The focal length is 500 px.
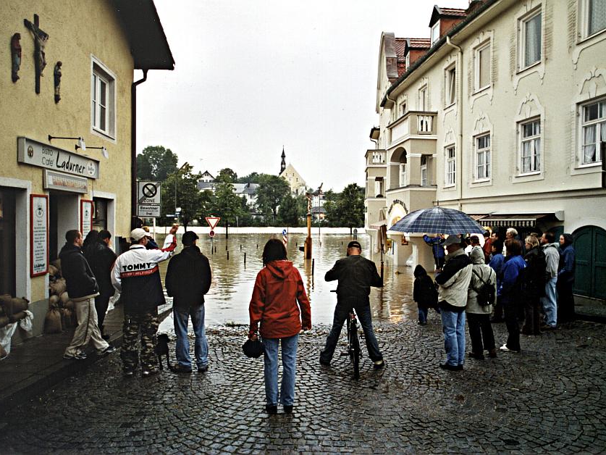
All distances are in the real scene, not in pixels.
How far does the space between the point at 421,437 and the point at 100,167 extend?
9083 millimetres

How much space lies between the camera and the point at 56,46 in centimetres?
871

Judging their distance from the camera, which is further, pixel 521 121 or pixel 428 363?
pixel 521 121

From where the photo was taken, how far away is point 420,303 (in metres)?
9.40

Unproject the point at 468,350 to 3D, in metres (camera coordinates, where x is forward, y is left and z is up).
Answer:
(7.81, -2.59, -1.93)

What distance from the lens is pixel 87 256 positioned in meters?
7.78

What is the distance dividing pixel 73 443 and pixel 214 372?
2.34 meters

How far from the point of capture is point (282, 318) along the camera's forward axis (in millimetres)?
5131

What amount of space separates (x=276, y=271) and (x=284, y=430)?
154 centimetres

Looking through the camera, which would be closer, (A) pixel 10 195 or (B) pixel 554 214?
(A) pixel 10 195

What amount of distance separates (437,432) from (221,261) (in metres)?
23.8

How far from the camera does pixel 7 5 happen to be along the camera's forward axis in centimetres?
707

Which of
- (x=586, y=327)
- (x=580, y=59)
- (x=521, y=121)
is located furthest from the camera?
(x=521, y=121)

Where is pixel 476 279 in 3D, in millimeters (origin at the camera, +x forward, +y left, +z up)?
(7023, -2442, -731)

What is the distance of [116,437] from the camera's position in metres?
4.54

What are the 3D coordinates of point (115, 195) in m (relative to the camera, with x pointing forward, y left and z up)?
(12.06, 4.52, 0.78)

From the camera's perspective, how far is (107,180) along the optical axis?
1152 cm

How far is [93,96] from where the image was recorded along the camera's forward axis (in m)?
10.9

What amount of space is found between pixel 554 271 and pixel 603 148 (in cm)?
377

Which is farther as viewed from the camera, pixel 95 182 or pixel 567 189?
pixel 567 189

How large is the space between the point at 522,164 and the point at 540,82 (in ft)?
8.10

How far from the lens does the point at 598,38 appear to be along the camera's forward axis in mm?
11866

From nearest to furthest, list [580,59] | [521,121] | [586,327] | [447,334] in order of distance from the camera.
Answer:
[447,334] < [586,327] < [580,59] < [521,121]
